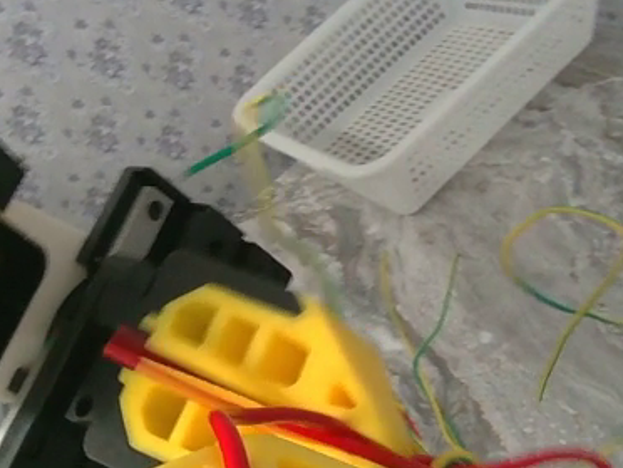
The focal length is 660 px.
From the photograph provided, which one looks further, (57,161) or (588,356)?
(57,161)

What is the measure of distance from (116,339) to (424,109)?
0.639 meters

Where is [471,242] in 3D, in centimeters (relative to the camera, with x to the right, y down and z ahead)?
(13.9, 0.7, 59.7)

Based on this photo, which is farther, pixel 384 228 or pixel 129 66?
pixel 129 66

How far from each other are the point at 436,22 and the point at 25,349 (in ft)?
2.486

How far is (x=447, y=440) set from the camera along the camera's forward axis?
0.482m

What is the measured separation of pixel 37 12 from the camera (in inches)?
25.36

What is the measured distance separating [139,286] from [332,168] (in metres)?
0.432

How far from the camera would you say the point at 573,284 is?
524 mm

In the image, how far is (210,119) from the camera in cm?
79.7

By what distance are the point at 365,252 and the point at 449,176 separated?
0.108 metres

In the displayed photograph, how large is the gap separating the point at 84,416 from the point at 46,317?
0.114ft

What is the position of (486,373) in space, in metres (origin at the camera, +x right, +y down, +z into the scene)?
(0.129, 0.103, 0.506)

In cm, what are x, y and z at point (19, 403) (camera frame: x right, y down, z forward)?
(-7.6, 4.4, 16.3)

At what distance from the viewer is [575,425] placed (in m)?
0.454

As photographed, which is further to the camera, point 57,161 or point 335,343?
point 57,161

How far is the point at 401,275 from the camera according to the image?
1.993 ft

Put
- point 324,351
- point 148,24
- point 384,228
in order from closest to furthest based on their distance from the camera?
point 324,351, point 384,228, point 148,24

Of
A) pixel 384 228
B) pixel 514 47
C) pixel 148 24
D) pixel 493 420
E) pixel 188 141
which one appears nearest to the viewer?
pixel 493 420

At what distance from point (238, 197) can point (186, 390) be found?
2.361 feet

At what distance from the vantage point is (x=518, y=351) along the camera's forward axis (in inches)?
19.97

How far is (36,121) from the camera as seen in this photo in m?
0.688

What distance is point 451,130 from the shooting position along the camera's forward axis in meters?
0.593
